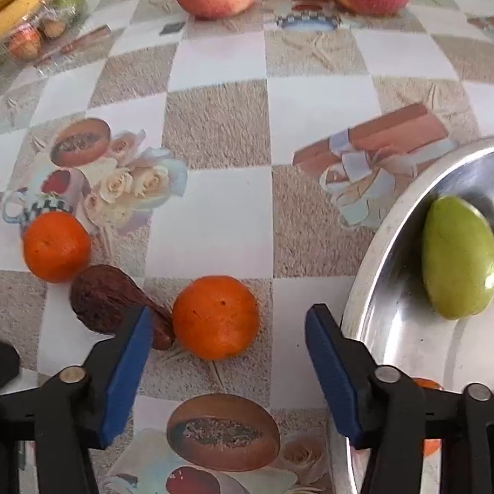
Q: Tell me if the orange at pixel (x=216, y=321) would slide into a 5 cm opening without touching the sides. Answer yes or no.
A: yes
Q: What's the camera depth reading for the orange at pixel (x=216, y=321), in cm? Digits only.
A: 12.3
